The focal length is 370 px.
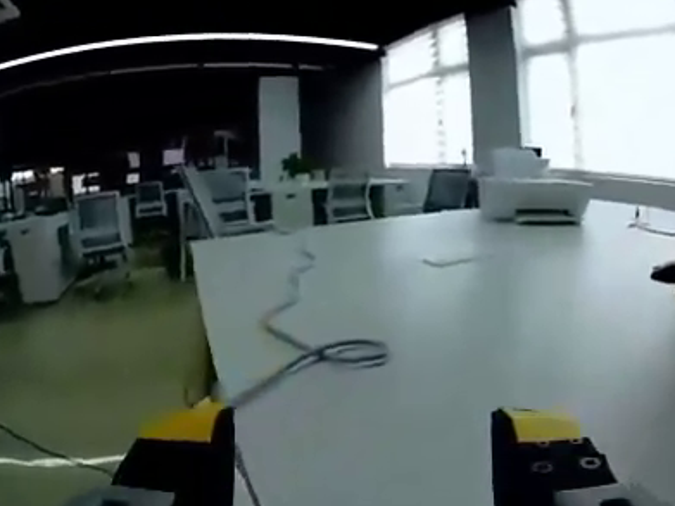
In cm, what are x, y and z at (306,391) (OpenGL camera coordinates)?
(-3.0, -13.1, -32.7)

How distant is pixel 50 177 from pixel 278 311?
4837 mm

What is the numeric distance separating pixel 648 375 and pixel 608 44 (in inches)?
116.85

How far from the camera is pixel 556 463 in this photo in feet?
0.21

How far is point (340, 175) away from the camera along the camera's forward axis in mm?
3531

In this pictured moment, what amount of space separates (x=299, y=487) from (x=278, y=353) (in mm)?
200

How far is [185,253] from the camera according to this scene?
3406 mm

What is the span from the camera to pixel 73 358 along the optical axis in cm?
170.0

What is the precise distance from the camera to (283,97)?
5538 mm

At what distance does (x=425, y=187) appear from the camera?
3.90 metres

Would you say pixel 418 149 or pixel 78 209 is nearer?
pixel 78 209

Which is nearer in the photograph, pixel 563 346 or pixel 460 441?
pixel 460 441

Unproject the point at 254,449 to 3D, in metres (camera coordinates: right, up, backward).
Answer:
(-0.066, -0.152, -0.247)

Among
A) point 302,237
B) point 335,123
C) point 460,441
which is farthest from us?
point 335,123

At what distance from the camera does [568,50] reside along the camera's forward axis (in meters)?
2.23

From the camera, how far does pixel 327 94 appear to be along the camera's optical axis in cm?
577.6

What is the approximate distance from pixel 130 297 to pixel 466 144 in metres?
3.58

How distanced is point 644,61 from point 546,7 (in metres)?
1.07

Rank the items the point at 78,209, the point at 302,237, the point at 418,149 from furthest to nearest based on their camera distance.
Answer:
the point at 418,149 → the point at 78,209 → the point at 302,237

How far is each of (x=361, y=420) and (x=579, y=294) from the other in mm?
439

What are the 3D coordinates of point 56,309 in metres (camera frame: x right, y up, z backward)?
(-2.409, -0.499, -2.381)

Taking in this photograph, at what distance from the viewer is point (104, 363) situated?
1.68 m

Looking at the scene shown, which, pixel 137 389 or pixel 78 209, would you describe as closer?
pixel 137 389
